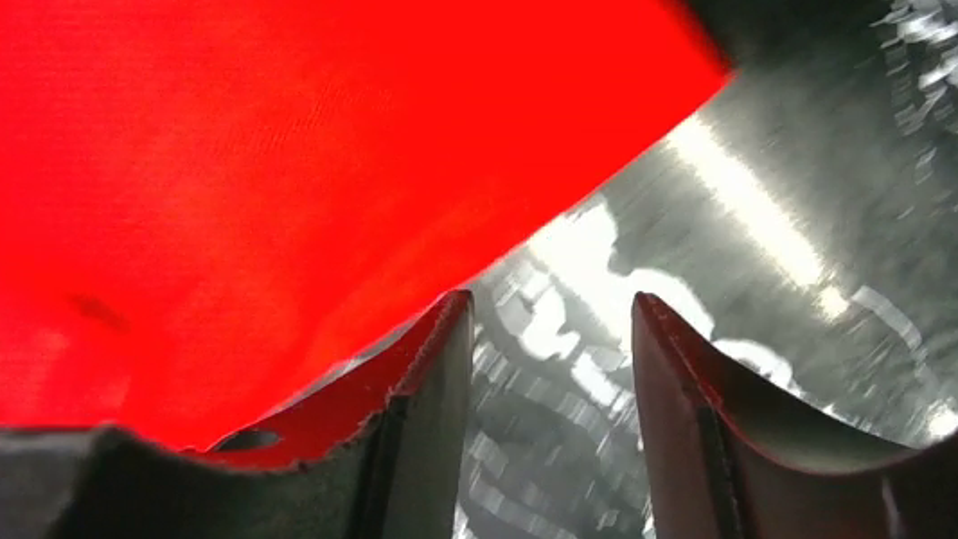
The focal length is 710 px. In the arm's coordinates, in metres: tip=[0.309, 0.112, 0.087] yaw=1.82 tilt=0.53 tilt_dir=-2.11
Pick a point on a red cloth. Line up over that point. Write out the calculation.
Red cloth: pixel (310, 45)
Going straight down, the gripper lands at: (650, 167)
Error right in the image ~ -0.116 m
Error up in the image ~ 0.027 m
Image right, in the arm's axes = (cos(yaw), sin(yaw)) = (cos(1.82), sin(1.82)) = (-0.247, 0.969)
Image up, in the arm's axes = (-sin(yaw), cos(yaw)) = (-0.969, -0.247)
Move = error right * image right + error up * image up = -0.116 * (-0.247, 0.969) + 0.027 * (-0.969, -0.247) = (0.002, -0.119) m
Target = tip + move = (0.309, 0.112) + (0.002, -0.119) = (0.311, -0.007) m
Distance to move = sqrt(0.002**2 + (-0.119)**2) = 0.119 m
Lined up before the move (within 0.02 m)? 0.119 >= 0.02, so no
